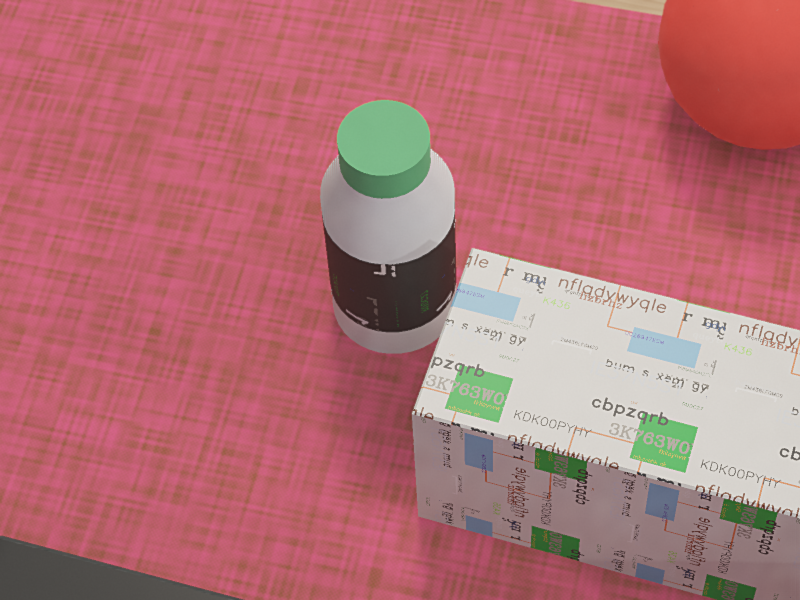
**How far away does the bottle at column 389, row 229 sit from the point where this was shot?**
Approximately 0.672m.

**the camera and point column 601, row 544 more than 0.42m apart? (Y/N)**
Y.

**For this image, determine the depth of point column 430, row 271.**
Approximately 0.697m.

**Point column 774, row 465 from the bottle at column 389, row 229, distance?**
Approximately 0.146m.

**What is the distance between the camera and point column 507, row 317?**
Approximately 0.654m.

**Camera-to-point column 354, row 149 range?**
Approximately 0.660m.

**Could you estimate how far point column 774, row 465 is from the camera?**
Approximately 0.624m.

